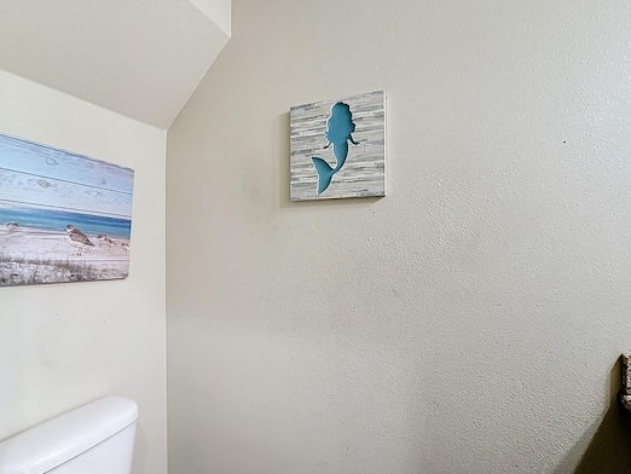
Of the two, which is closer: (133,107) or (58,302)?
(58,302)

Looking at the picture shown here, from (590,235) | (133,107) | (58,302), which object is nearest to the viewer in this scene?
(590,235)

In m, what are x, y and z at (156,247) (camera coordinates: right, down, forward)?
(-0.72, 0.05, 1.58)

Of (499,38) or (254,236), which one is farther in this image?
(254,236)

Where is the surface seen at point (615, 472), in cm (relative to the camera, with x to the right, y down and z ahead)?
(82, 64, 99)

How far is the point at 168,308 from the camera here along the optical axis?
161 centimetres

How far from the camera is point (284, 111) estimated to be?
1388 millimetres

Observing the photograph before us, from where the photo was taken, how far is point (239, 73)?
1.48 meters

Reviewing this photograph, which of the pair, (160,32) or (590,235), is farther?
(160,32)

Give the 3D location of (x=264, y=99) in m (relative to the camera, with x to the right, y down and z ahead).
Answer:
(-0.21, -0.56, 1.43)

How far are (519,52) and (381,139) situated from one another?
0.47 meters

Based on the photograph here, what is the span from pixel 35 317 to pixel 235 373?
73cm

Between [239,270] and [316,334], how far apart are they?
0.41 m

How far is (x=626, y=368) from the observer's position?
0.96 metres

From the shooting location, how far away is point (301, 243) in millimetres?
1356

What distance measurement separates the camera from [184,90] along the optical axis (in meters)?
1.53

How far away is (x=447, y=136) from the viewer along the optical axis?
115 cm

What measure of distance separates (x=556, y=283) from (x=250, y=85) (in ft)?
4.24

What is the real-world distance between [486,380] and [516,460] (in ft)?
0.77

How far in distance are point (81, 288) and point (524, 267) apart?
4.85 ft

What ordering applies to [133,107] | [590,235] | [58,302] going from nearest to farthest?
[590,235] → [58,302] → [133,107]

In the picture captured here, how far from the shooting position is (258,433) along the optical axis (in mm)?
1421

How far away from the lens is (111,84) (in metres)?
1.30
